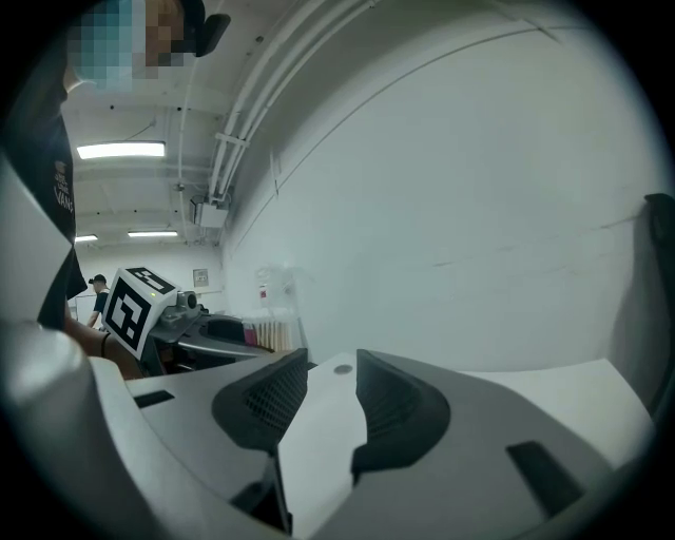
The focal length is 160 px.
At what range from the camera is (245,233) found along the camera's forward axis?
2.298m

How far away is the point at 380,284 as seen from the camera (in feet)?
2.557

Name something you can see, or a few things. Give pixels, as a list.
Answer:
- container [272, 333]

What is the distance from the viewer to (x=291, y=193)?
1296 mm

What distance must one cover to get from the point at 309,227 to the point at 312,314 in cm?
66.1

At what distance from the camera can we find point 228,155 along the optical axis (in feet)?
5.528

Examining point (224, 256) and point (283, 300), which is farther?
point (224, 256)

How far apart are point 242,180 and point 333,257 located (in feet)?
8.796

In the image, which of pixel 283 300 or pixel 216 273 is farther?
pixel 216 273

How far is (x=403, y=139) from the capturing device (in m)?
0.611

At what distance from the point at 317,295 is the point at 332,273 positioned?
227mm

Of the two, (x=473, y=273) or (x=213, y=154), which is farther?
(x=213, y=154)

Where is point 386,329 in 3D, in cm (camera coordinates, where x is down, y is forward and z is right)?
(29.3, 76.5, 26.0)

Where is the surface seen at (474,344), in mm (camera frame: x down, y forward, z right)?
(287, 481, 548)

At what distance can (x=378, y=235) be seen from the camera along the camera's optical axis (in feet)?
2.527

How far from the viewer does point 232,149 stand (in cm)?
133.0

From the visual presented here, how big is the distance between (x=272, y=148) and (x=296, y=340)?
83.81 inches

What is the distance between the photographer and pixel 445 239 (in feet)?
1.819
